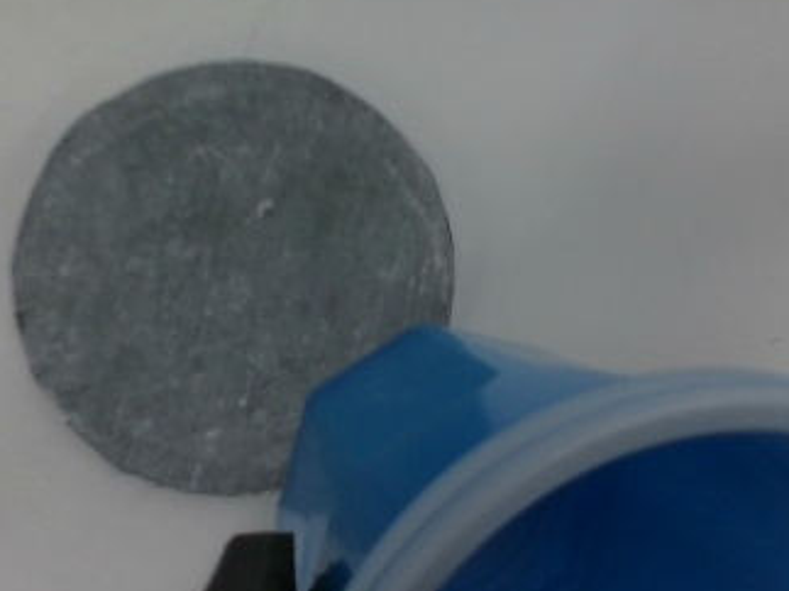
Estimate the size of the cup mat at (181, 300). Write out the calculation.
Physical size ~ 8.6 cm
Opposite edges: (64, 414), (375, 113)
Size in pixels = sqrt((375 - 64)**2 + (414 - 113)**2) = 433 px
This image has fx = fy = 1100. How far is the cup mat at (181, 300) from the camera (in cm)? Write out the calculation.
Distance from the camera = focal length * physical size / size in pixels = 1100 * 8.6 / 433 = 21.8 cm
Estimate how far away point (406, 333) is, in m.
0.222
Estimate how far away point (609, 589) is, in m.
0.187
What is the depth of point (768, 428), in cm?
21.8
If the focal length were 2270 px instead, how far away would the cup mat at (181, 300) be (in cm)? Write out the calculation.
Distance from the camera = focal length * physical size / size in pixels = 2270 * 8.6 / 433 = 45.1 cm
